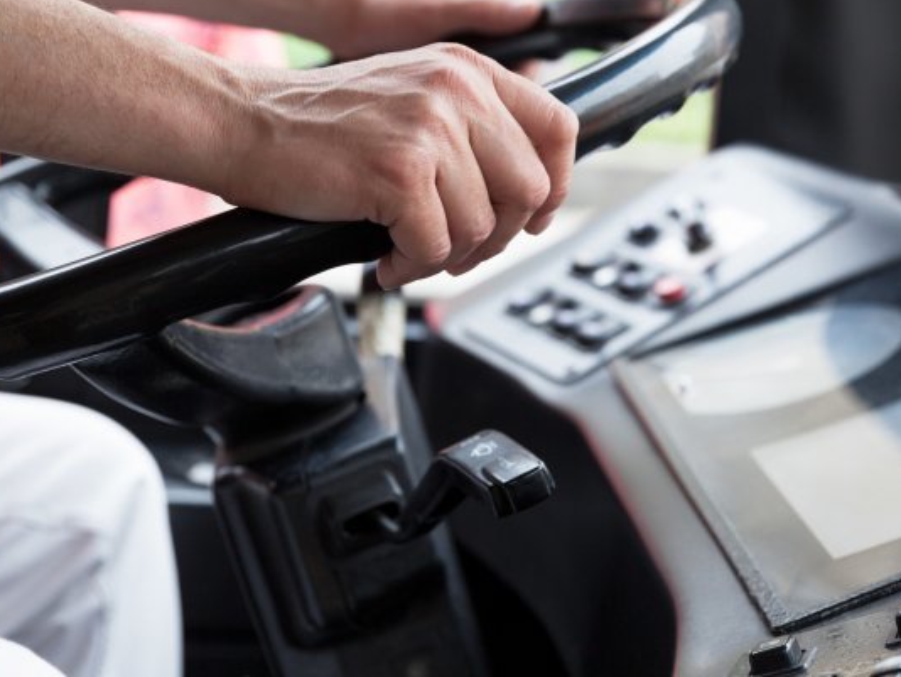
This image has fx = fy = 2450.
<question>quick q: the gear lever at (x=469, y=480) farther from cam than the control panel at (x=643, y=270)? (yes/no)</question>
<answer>no</answer>
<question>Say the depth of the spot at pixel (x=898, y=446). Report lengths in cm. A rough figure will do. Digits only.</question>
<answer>119</answer>
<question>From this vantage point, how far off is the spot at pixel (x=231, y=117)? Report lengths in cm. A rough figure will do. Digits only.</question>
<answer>105</answer>
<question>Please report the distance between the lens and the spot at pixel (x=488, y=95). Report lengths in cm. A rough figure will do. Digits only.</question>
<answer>104</answer>
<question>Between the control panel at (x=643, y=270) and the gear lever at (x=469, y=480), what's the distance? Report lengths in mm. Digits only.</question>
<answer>351</answer>
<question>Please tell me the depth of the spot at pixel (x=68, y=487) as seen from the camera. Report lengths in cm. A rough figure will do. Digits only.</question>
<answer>133</answer>
